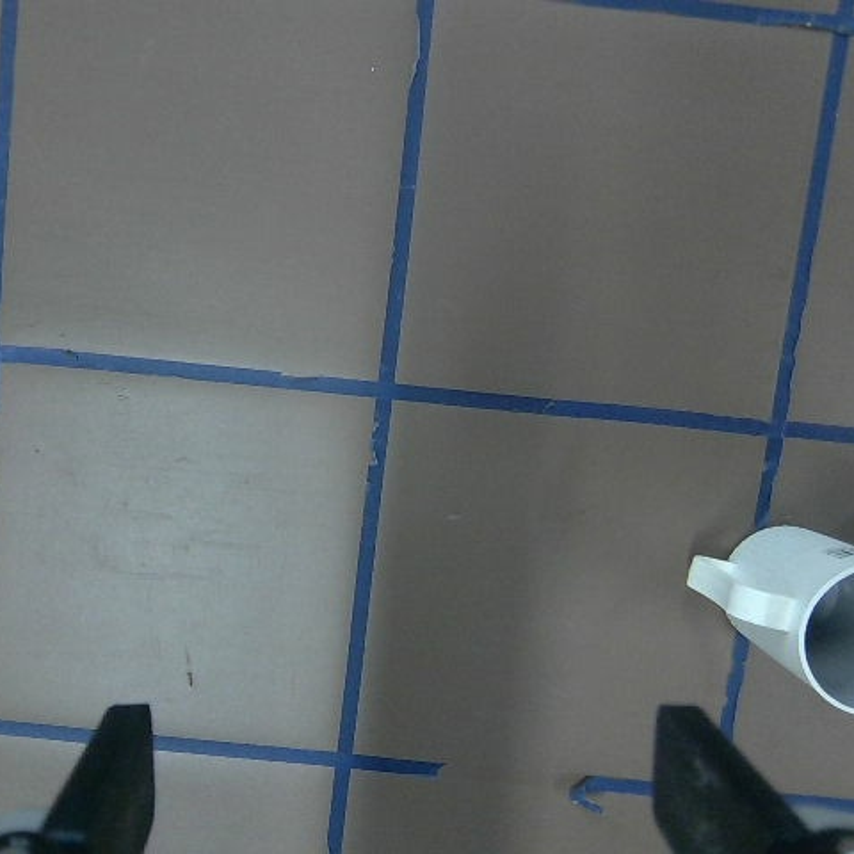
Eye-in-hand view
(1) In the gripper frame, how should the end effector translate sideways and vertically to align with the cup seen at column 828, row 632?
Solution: 11.3 inches right, then 4.0 inches down
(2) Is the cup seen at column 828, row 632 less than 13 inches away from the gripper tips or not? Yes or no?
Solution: No
